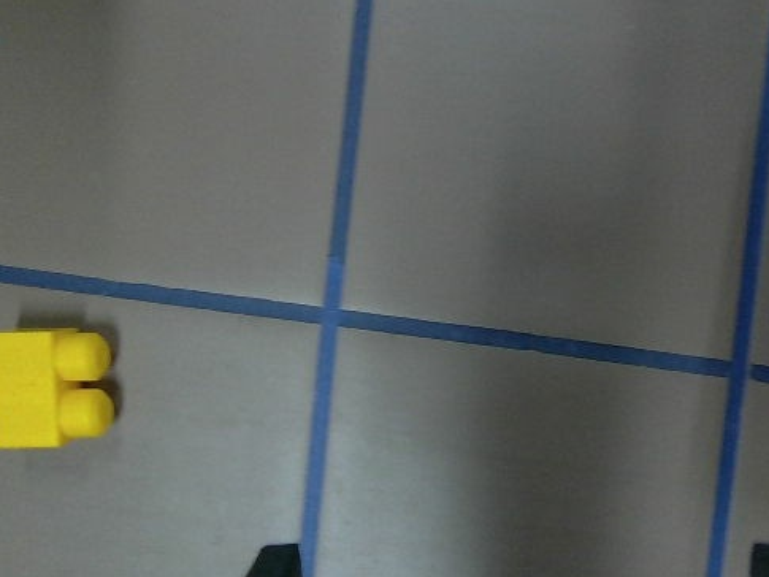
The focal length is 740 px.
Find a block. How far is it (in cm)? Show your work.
Pixel: (42, 406)
Edge pixels: (45, 330), (51, 445)
Apparent span = sqrt((51 - 45)^2 + (445 - 330)^2) = 115 px
True span: about 6.3 cm
Depth = focal length * true span / apparent span = 740 * 6.3 / 115 = 40.5 cm
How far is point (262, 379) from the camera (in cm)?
42.7
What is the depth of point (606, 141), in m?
0.43
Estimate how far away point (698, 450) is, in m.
0.43
